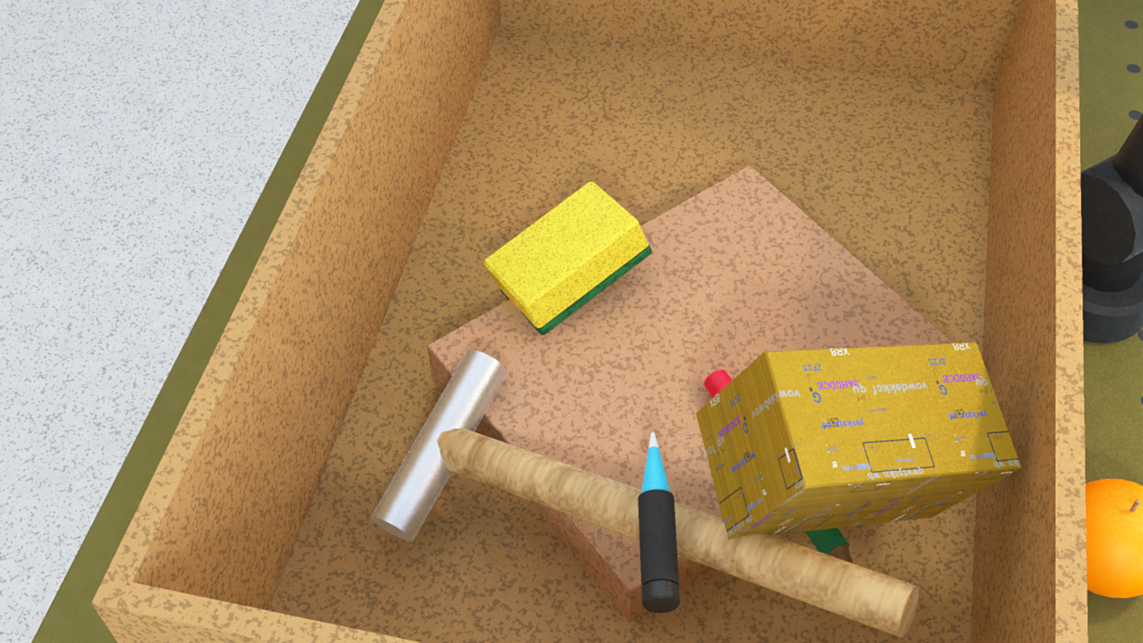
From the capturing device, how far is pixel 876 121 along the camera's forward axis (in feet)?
3.132

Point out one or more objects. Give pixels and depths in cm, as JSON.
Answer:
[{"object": "hammer", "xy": [618, 508], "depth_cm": 67.0}, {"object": "box", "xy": [853, 437], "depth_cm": 60.0}]

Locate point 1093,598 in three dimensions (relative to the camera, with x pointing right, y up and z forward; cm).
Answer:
(28.7, -15.2, 72.5)

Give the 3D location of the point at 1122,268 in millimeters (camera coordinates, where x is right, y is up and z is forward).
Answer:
(332, 32, 796)

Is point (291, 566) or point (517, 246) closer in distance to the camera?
point (291, 566)

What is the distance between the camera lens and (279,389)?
0.684 m

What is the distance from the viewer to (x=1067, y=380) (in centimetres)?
60.8

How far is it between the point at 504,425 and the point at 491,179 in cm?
23.6

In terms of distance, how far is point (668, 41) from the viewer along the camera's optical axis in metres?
1.003

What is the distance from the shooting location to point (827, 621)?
716 millimetres

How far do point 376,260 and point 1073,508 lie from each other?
0.432 meters

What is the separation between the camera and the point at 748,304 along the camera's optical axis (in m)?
0.802

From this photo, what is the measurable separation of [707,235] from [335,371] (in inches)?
9.77

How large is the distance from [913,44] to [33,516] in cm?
115.0

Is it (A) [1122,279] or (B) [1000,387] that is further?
(A) [1122,279]

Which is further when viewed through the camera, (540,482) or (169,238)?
(169,238)

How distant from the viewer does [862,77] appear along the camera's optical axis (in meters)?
0.983

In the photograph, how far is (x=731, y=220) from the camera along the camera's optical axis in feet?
2.772
